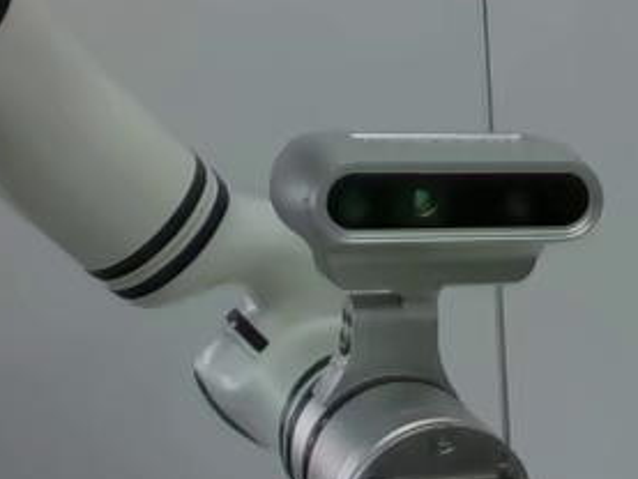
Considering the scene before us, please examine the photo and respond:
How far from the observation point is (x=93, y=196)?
1.532 feet

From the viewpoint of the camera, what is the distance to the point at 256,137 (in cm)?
84.8

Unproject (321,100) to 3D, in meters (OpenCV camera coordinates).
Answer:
(0.001, -0.084, 0.845)

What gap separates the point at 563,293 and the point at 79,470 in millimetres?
316

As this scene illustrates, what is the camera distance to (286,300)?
0.506 metres

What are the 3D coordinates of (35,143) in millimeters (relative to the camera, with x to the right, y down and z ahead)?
(-89, -30, 454)

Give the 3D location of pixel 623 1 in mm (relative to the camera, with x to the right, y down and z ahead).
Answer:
(184, -145, 838)

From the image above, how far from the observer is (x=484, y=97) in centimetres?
84.3

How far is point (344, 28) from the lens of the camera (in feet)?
2.760

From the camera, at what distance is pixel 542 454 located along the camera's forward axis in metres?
0.863

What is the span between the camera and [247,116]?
0.848 metres

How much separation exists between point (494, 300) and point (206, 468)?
0.205 m

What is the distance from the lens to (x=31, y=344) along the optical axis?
0.861 meters

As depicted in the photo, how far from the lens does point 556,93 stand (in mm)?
843
